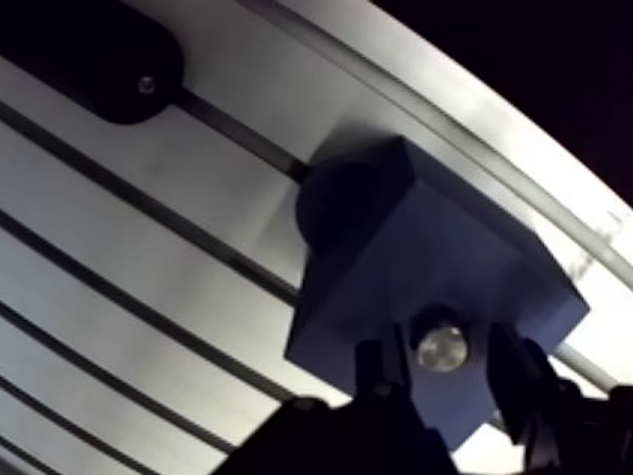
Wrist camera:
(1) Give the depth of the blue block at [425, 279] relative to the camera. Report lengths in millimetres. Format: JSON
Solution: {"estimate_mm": 176}
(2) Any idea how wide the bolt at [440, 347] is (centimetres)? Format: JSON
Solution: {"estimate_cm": 1.7}
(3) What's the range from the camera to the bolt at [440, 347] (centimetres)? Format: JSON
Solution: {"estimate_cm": 17.8}
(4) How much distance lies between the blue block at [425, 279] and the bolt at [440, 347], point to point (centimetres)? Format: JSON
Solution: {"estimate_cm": 2.2}
